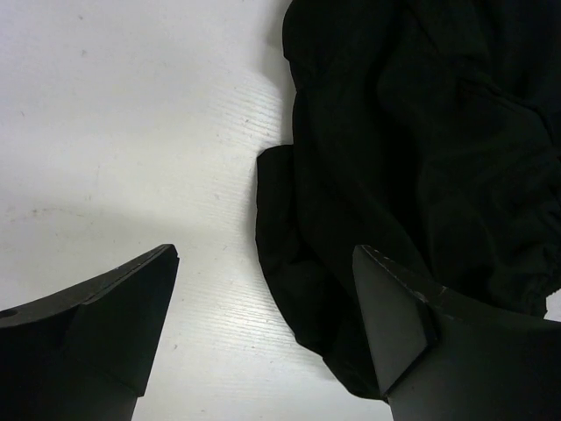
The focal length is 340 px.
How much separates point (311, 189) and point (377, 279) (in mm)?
164

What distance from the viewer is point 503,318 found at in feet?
0.221

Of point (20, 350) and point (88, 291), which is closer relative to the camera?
point (20, 350)

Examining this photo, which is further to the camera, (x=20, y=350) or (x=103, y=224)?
(x=103, y=224)

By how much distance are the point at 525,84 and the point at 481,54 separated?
0.220ft

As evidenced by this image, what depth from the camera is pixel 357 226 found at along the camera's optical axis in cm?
26.8

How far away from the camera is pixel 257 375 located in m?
0.326

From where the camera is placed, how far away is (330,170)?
0.881 ft

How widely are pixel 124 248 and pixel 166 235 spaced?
0.034m

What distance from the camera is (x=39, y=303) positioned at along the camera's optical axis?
0.083 m

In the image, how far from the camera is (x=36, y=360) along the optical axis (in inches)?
2.50

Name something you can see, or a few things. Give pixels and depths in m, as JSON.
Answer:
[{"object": "cloth", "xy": [413, 159], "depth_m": 0.271}]

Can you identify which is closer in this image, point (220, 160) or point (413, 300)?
point (413, 300)

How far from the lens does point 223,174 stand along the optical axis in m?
0.287

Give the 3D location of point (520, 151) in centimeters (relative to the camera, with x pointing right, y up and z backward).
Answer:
(21.0, 5.1, -28.9)

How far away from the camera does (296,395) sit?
13.43 inches

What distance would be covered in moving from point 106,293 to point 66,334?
1.8 centimetres

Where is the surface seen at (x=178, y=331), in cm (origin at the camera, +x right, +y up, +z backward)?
(-8.8, -10.7, -29.9)
